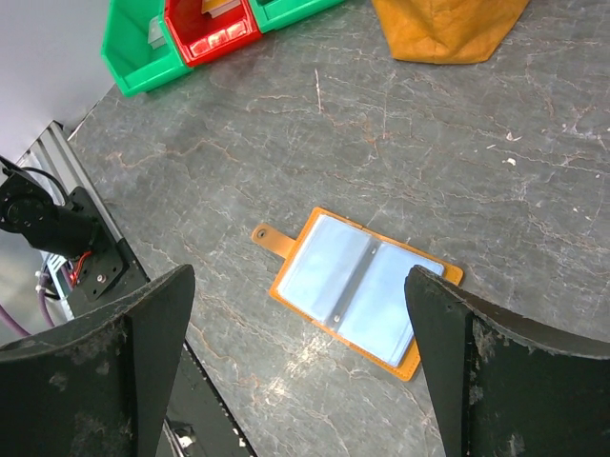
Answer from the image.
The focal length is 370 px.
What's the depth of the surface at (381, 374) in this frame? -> 31.7 centimeters.
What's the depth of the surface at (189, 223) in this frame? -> 46.7 centimeters.
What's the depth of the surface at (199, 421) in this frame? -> 37.2 centimeters.
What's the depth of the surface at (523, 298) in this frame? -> 29.2 centimeters.
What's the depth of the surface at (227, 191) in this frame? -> 45.7 centimeters.
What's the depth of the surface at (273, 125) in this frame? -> 46.0 centimeters.
